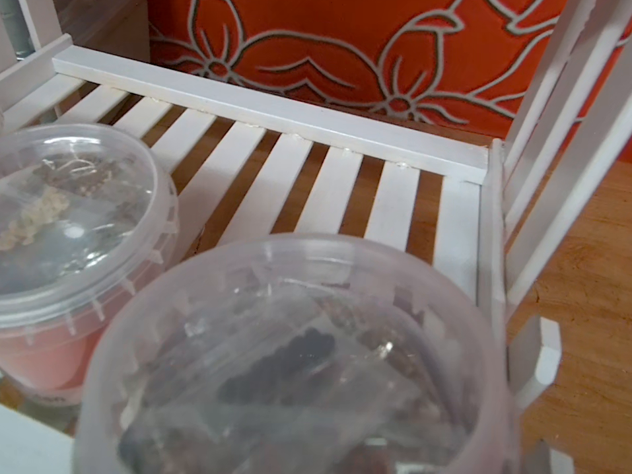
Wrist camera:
what's the gap in depth from the spot at pixel (137, 442) to the spot at pixel (28, 243)
Roughly is fine.
Answer:
5 cm
depth of the spot at pixel (242, 204)
Roughly is fine.
Answer:
22 cm
What is the distance between the camera and the spot at pixel (497, 454)? Roughly is fine.
Answer:
7 cm
How much distance separates the camera from the spot at pixel (62, 340)? Roughly is fine.
Answer:
11 cm
Let me check the distance from the spot at pixel (62, 340) to the spot at pixel (347, 82). Roughly is fine.
Answer:
47 cm
